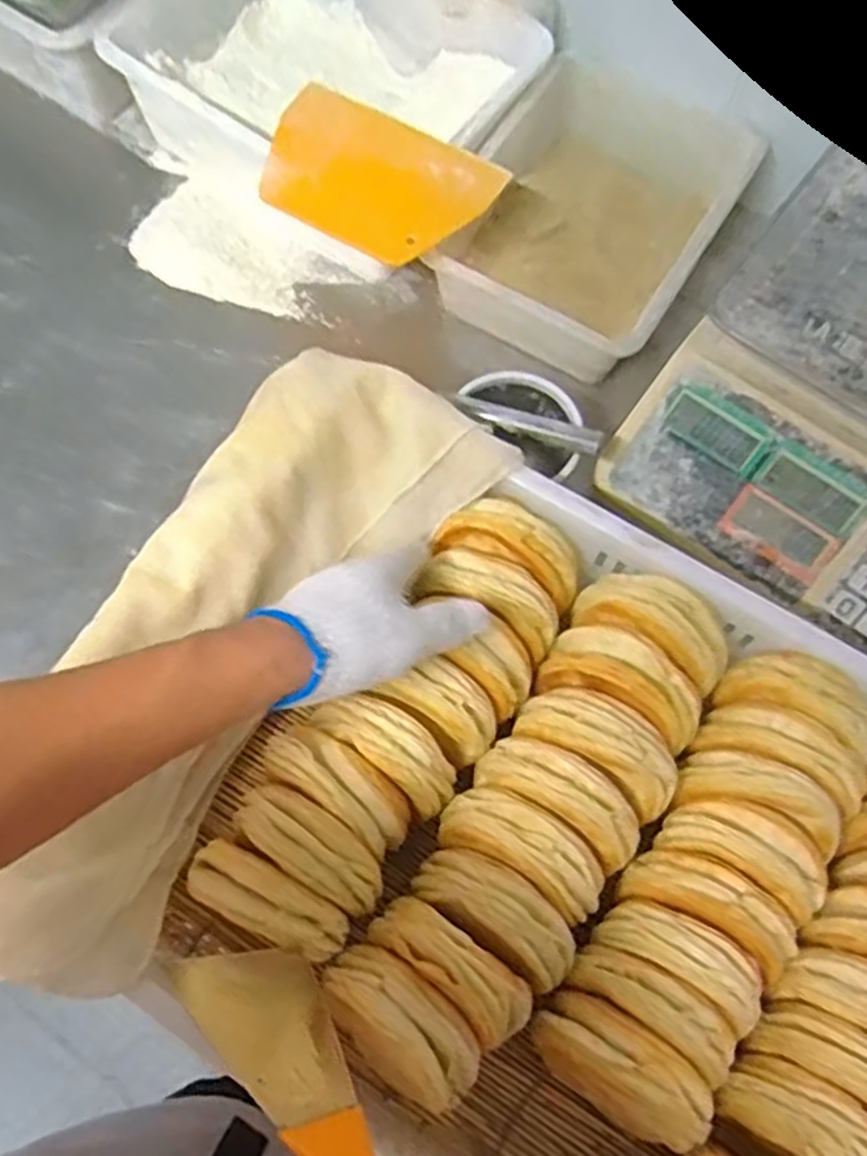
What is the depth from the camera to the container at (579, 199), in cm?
72.1
